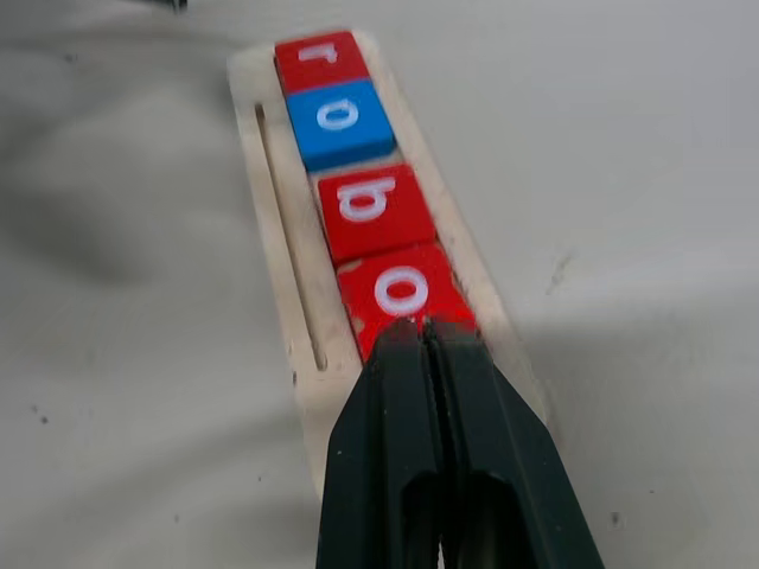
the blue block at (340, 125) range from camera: 15.9 centimetres.
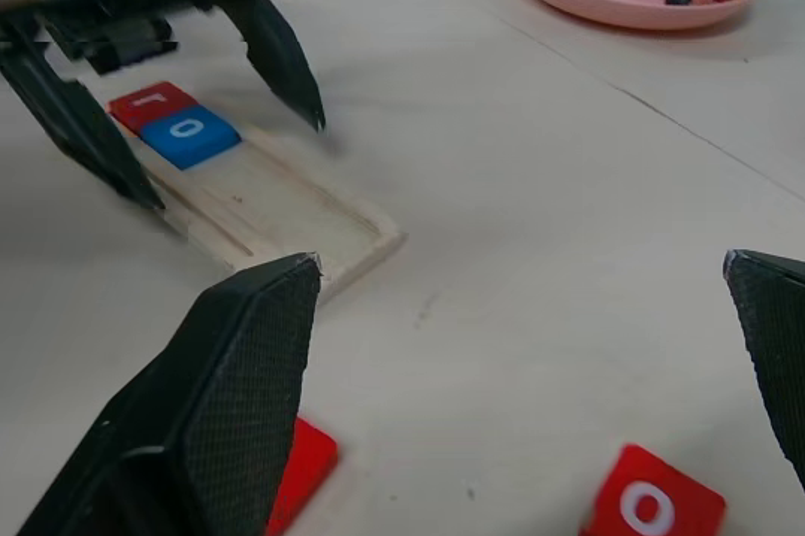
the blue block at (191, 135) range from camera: 25.9 centimetres.
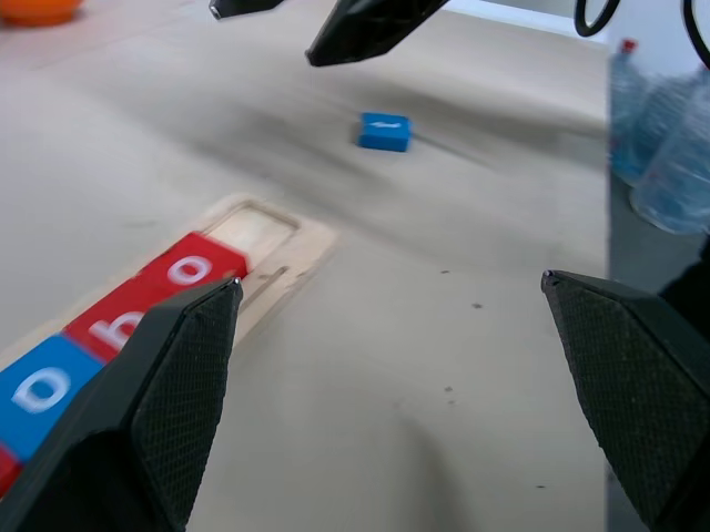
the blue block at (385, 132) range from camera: 26.3 centimetres.
